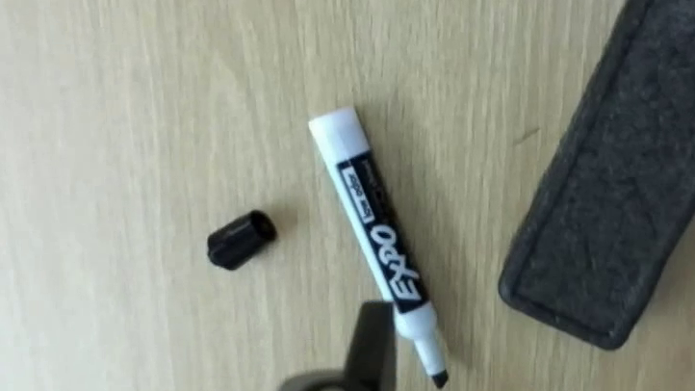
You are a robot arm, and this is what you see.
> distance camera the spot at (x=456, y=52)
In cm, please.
25.9 cm from the camera.
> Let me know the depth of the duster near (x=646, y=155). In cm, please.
Depth: 20.6 cm.
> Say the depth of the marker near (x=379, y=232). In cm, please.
Estimated at 26.9 cm.
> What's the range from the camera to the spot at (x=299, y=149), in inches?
11.5 in, roughly.
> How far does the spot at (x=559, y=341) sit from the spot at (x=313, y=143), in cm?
Just about 12.6 cm.
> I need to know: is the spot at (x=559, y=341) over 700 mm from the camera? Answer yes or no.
No.
